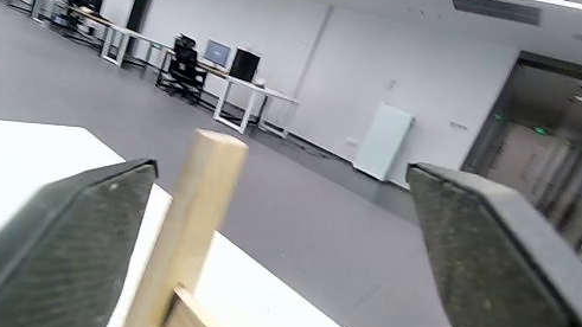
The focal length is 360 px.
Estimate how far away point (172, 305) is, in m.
0.21
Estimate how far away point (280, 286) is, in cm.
51.9
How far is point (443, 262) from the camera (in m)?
0.08
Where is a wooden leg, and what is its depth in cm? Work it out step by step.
Pixel: (204, 193)
Edge pixels: (146, 266), (195, 284)
Size in pixels = sqrt((195 - 146)^2 + (284 - 266)^2) = 52 px
Actual size: about 3.4 cm
Depth = focal length * actual size / size in pixels = 360 * 3.4 / 52 = 23.5 cm
